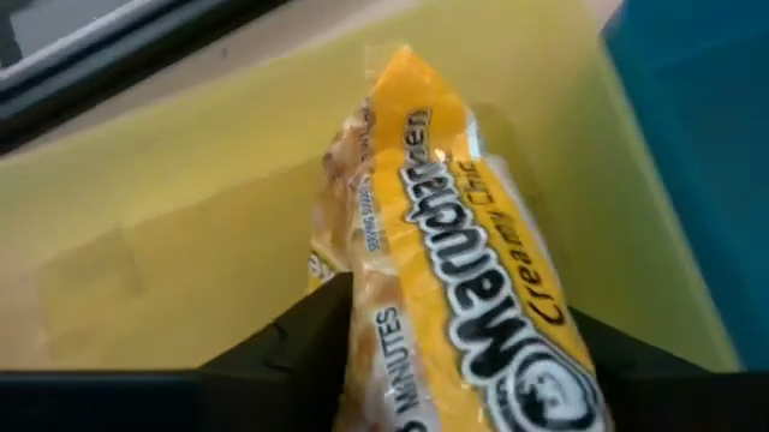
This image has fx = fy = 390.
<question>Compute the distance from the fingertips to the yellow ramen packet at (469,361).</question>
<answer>The fingertips are 5.3 cm from the yellow ramen packet at (469,361).</answer>
